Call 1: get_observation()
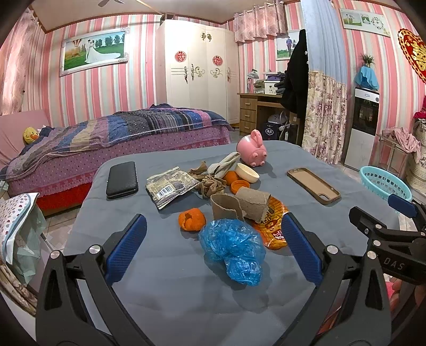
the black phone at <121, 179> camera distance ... 36.1 centimeters
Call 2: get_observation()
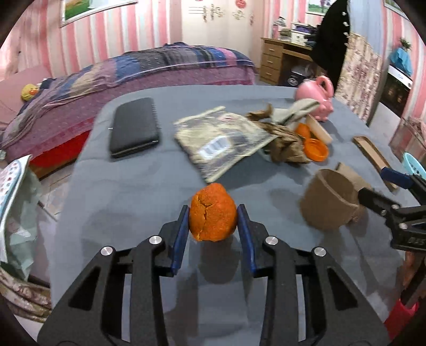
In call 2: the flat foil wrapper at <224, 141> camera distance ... 18.3 centimeters
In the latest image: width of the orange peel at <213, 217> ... 3.2 centimeters
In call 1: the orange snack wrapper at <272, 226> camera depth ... 23.4 centimeters
